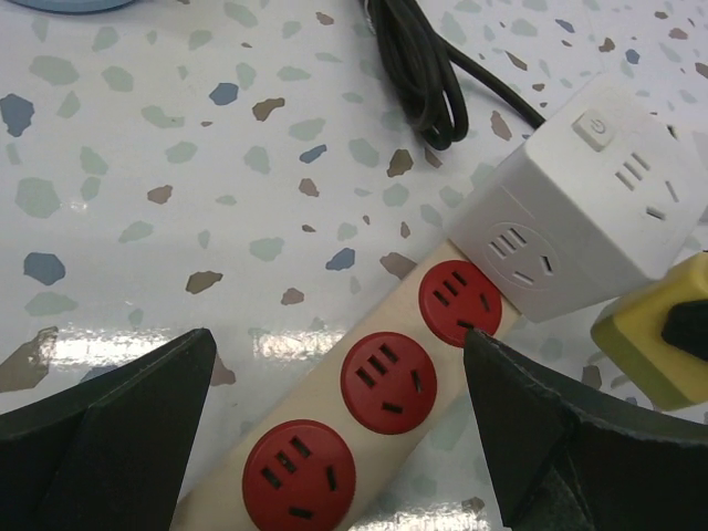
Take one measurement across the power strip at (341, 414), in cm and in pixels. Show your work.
Real size ≈ 4.5 cm
Endpoints: (305, 379), (397, 470)
Size in the image = sqrt((397 - 305)^2 + (470 - 379)^2) = 129 px
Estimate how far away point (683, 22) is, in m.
0.346
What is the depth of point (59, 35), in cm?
20.2
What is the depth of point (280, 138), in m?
0.214
